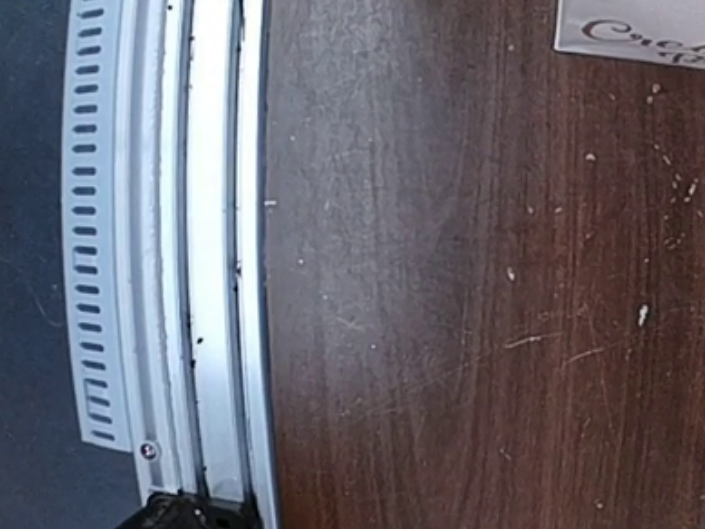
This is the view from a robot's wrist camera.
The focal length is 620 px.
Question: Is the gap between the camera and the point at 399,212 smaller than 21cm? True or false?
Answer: false

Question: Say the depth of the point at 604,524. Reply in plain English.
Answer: About 27.7cm.

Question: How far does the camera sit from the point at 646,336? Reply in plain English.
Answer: I'd say 26.0cm.

